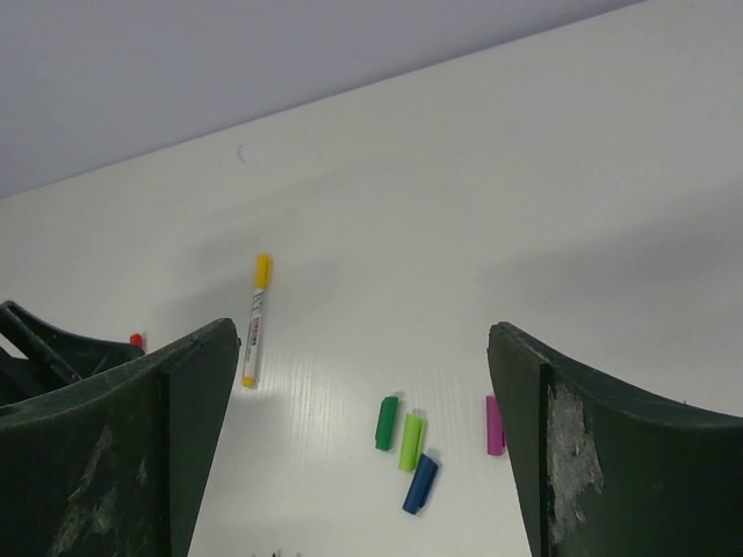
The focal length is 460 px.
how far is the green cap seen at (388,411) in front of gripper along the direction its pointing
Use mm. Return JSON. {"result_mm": 65}
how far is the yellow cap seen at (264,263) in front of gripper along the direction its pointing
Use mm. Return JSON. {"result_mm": 231}
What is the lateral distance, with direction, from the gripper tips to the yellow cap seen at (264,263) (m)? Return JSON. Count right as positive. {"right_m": -0.120}
